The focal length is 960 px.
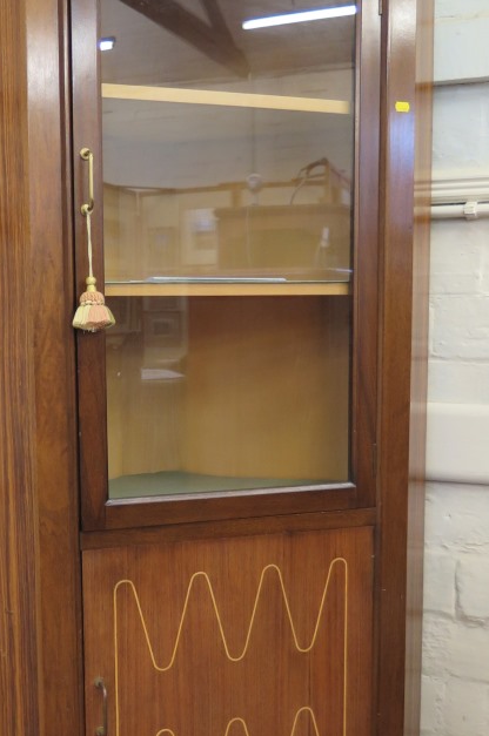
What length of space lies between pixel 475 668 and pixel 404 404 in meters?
0.57

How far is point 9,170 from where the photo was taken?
1195 millimetres

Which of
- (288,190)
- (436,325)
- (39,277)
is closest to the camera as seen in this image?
(39,277)

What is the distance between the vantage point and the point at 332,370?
54.7 inches

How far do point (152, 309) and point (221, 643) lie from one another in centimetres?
47

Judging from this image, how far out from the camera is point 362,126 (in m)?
1.33

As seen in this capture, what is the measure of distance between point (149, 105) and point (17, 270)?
0.97 ft

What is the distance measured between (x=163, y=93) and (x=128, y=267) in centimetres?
24

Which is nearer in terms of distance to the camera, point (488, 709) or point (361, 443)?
point (361, 443)

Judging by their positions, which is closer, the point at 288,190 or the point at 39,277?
the point at 39,277

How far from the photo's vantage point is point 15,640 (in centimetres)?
124

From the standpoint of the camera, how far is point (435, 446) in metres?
1.64

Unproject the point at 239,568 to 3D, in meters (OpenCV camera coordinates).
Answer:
(-0.01, 0.28, 1.32)

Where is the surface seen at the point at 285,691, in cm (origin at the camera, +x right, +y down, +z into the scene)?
(6, 46, 135)

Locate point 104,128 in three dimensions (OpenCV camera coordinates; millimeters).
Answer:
(-179, -304, 1236)

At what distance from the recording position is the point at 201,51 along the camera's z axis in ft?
4.46

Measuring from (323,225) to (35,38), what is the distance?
46 centimetres

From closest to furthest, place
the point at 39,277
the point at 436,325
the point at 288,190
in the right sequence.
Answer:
the point at 39,277 < the point at 288,190 < the point at 436,325

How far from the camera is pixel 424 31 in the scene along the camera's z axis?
55.1 inches

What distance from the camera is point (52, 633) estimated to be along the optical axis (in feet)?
4.01

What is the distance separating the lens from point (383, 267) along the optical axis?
1.34m

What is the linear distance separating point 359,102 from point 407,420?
44 centimetres

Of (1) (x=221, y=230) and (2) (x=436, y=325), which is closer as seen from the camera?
(1) (x=221, y=230)
